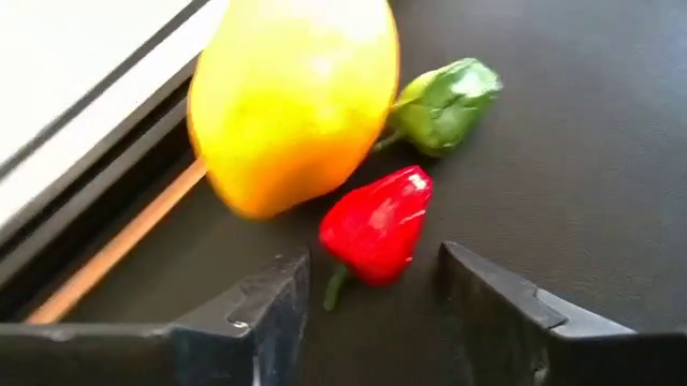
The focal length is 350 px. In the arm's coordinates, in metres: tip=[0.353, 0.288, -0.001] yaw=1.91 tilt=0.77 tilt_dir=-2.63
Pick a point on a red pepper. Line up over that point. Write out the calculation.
Red pepper: pixel (370, 225)
Where the gripper would land: (379, 256)
Gap right in the picture: about -0.001 m
Gap up in the picture: about 0.006 m
Picture right, in the arm's axes = (cos(yaw), sin(yaw)) = (cos(1.91), sin(1.91)) = (-0.333, 0.943)
Picture up, in the arm's axes = (-sin(yaw), cos(yaw)) = (-0.943, -0.333)
Move = gap right * picture right + gap up * picture up = -0.001 * (-0.333, 0.943) + 0.006 * (-0.943, -0.333) = (-0.005, -0.003) m
Goal = tip + move = (0.353, 0.288) + (-0.005, -0.003) = (0.348, 0.285) m
Distance to move = sqrt((-0.005)^2 + (-0.003)^2) = 0.006 m
Lined up before the move (within 0.02 m)? 0.006 < 0.02, so yes
